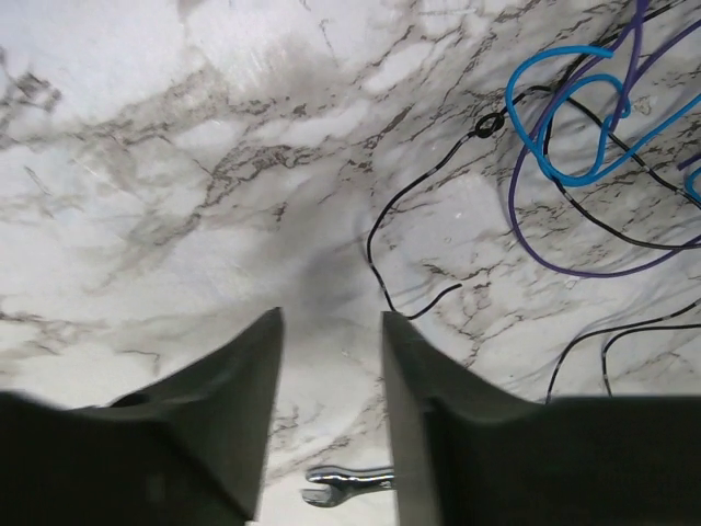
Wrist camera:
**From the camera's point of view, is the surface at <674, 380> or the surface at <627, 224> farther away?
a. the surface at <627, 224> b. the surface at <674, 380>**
b.

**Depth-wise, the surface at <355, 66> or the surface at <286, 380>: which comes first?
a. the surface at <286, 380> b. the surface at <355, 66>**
b.

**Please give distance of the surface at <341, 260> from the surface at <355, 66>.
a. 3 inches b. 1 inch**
a.

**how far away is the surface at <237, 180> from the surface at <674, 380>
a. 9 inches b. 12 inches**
a.

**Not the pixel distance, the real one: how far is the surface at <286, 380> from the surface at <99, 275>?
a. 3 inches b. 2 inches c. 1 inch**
a.

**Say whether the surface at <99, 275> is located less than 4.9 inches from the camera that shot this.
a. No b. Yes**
a.

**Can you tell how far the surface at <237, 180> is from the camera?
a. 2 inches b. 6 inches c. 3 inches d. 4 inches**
b.

